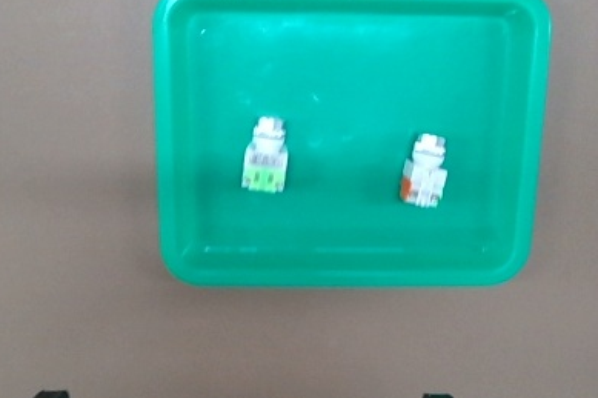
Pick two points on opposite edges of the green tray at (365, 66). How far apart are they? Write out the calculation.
Actual size ≈ 32.9 cm
Edges: (157, 132), (540, 132)
Apparent size = 540 - 157 = 383 px
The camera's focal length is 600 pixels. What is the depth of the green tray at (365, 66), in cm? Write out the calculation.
Depth = focal length * actual size / apparent size = 600 * 32.9 / 383 = 51.5 cm
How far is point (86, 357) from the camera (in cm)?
58.1
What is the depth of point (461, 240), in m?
0.56
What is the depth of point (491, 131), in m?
0.54
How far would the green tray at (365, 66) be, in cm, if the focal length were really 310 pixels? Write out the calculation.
Depth = focal length * actual size / apparent size = 310 * 32.9 / 383 = 26.6 cm
